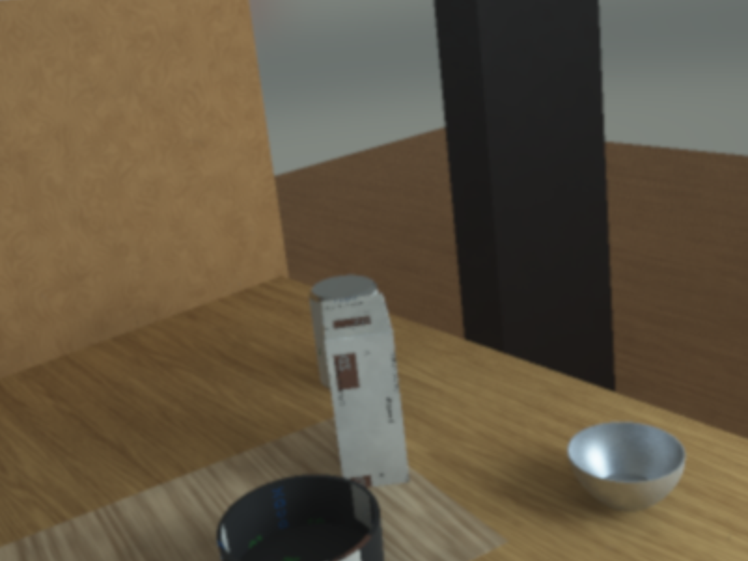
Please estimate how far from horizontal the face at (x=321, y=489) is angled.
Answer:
Approx. 88 degrees
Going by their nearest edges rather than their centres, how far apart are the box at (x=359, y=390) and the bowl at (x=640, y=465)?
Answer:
Approx. 13.8 cm
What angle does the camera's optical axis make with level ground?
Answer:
Approx. 20 degrees
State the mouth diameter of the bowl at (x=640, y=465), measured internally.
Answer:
Approx. 8.9 cm
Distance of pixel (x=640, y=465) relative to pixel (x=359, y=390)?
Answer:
Approx. 24.5 cm
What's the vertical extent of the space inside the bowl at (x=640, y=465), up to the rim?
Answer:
Approx. 3.7 cm
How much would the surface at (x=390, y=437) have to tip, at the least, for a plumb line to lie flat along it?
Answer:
Approx. 0 degrees
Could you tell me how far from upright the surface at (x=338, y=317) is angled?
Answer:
Approx. 90 degrees
